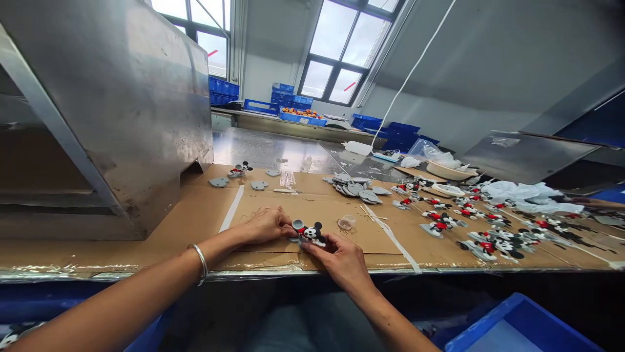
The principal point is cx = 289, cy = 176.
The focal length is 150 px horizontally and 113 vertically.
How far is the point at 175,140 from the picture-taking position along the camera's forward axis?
31.7 centimetres

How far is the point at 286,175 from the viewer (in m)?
0.57

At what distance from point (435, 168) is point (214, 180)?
1262 millimetres

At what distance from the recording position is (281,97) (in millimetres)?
2559

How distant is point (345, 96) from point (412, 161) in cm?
288.2

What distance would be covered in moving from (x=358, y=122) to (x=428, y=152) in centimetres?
241.2

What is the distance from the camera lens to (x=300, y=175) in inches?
23.52

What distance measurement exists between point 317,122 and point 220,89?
0.81 m

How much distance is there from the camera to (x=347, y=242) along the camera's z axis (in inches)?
9.92

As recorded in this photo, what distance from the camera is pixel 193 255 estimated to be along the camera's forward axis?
204 mm

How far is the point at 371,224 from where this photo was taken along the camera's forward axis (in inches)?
15.31

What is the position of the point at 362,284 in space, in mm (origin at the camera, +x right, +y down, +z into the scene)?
(102, 201, 213)

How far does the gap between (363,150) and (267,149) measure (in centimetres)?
67.5

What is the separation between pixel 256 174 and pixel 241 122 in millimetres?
994

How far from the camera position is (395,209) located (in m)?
0.48

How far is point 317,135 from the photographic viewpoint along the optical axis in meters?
1.34

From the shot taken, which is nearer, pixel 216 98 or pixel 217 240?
pixel 217 240

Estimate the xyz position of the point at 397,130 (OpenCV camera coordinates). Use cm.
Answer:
(236.0, -132.2, 331.8)

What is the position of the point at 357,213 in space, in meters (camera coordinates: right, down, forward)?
(0.188, 0.137, 0.420)
